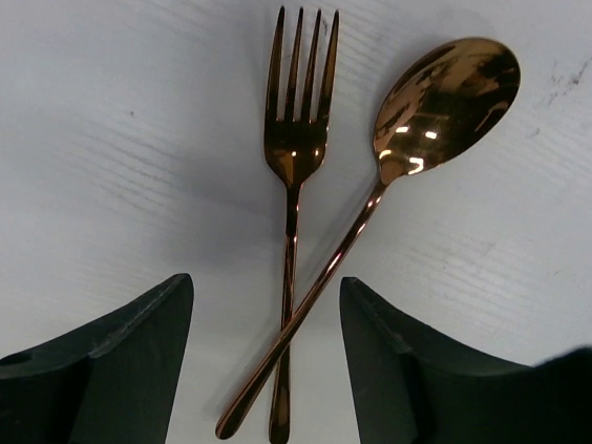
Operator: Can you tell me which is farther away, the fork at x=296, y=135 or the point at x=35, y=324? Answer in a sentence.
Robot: It's the point at x=35, y=324.
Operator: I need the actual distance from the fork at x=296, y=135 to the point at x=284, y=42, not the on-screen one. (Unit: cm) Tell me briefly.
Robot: About 3.2 cm, straight-line.
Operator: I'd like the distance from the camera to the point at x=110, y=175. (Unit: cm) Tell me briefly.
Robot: Estimated at 15.5 cm.
